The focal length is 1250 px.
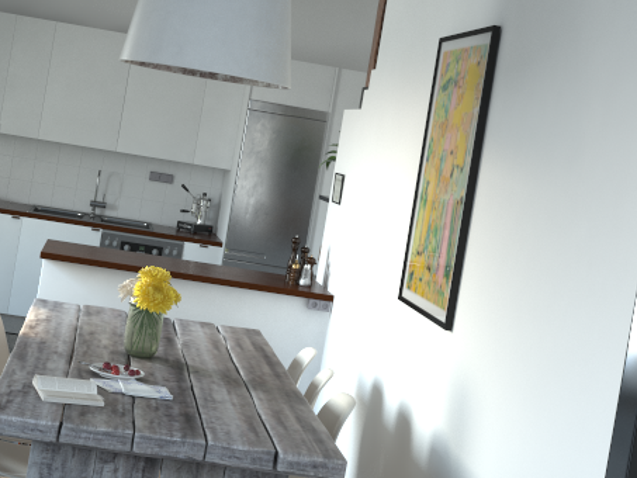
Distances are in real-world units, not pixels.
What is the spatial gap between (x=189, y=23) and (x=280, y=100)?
4.73 meters

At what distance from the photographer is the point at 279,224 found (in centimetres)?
942

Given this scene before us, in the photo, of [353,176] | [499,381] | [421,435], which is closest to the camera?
[499,381]

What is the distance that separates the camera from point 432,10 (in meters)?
5.89

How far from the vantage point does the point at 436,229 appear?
5161mm

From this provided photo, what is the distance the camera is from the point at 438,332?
502cm

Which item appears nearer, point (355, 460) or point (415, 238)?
point (415, 238)

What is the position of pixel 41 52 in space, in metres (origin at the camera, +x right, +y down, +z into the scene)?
(-2.10, -1.41, 9.31)

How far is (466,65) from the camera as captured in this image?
16.6 feet

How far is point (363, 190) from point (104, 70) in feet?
11.0

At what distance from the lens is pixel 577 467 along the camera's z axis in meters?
3.50

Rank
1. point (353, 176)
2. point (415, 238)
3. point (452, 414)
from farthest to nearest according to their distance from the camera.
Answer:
point (353, 176) → point (415, 238) → point (452, 414)

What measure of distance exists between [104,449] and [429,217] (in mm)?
1897

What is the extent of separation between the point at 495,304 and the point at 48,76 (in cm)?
582

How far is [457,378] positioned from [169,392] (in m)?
1.07

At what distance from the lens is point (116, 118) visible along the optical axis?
945cm

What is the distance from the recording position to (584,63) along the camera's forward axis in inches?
152

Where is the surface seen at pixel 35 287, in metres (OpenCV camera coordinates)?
(-2.10, 0.36, 9.20)

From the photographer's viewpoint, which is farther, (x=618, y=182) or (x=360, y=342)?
(x=360, y=342)

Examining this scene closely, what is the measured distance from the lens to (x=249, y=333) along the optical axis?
20.1 feet

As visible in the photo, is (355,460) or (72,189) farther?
(72,189)

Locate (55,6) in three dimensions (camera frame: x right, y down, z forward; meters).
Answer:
(-2.09, -1.85, 9.74)

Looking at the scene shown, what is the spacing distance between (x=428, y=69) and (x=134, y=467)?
2.57 m
